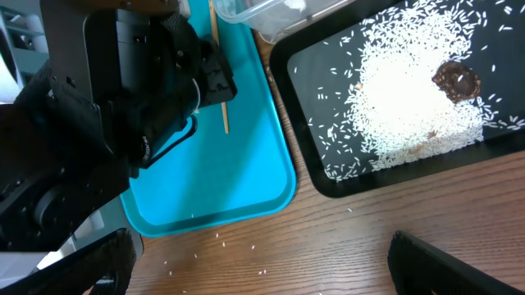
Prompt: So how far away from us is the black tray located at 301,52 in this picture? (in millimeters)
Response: approx. 321 mm

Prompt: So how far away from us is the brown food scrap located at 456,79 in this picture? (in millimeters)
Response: approx. 256 mm

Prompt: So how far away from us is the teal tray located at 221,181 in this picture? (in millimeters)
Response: approx. 386 mm

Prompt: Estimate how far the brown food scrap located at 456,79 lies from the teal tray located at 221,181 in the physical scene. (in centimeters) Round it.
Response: approx. 30 cm

